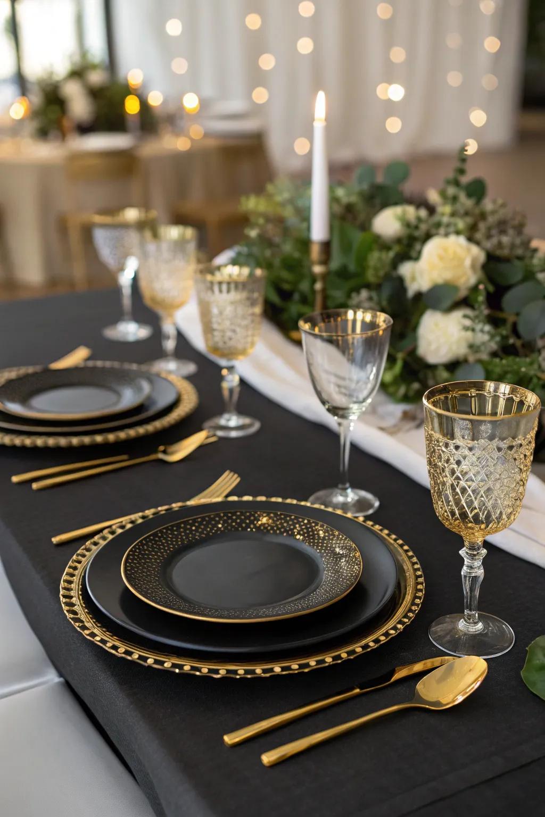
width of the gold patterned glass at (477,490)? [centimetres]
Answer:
Approximately 7.7 centimetres
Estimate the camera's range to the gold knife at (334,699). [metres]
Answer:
Approximately 1.068 metres
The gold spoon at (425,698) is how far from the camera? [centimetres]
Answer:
Approximately 107.2 centimetres
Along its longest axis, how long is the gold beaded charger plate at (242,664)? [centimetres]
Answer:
Approximately 28.7 centimetres
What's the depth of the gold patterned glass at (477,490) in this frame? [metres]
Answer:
Approximately 1.121 metres
